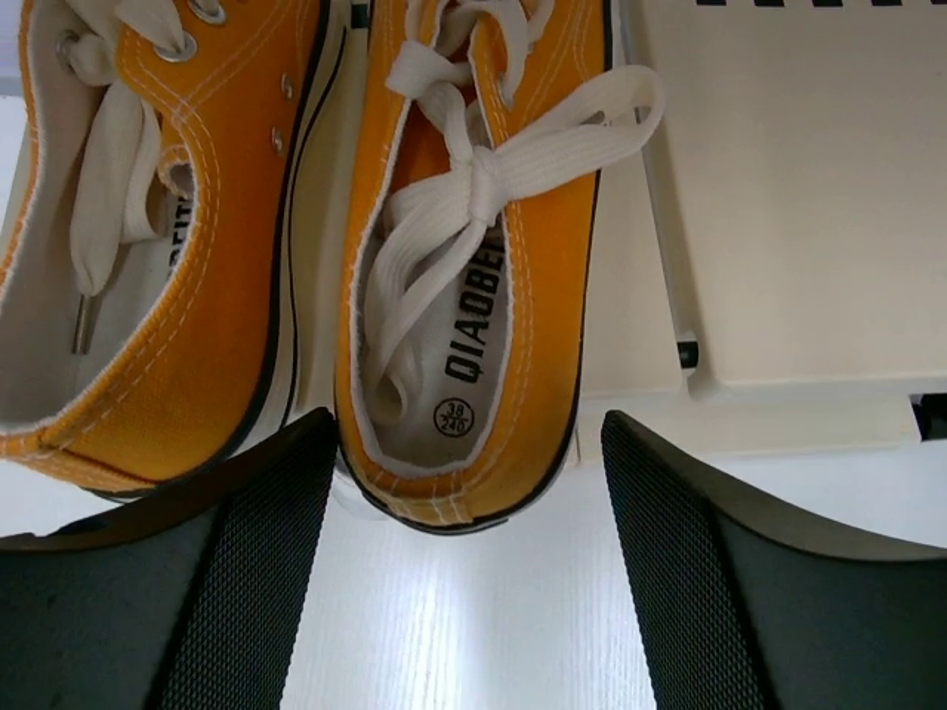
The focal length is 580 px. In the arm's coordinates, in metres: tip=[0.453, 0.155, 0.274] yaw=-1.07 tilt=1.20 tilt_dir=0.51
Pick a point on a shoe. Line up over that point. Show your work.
Shoe: at (497, 102)
Spot straight below the gripper: (465, 429)
Error right in the picture ≈ 0.008 m
Error up in the picture ≈ 0.066 m
Picture right, in the arm's axes = (cos(yaw), sin(yaw)) = (cos(-1.07), sin(-1.07)) = (0.480, -0.877)
Picture up, in the arm's axes = (-sin(yaw), cos(yaw)) = (0.877, 0.480)
Move = error right × picture right + error up × picture up = 0.008 × (0.480, -0.877) + 0.066 × (0.877, 0.480) = (0.062, 0.025) m
New position = tip + move = (0.453, 0.155) + (0.062, 0.025) = (0.515, 0.180) m
Distance to move = √(0.062² + 0.025²) = 0.067 m
Lined up to begin with (within 0.02 m)? 0.067 ≥ 0.02, so no
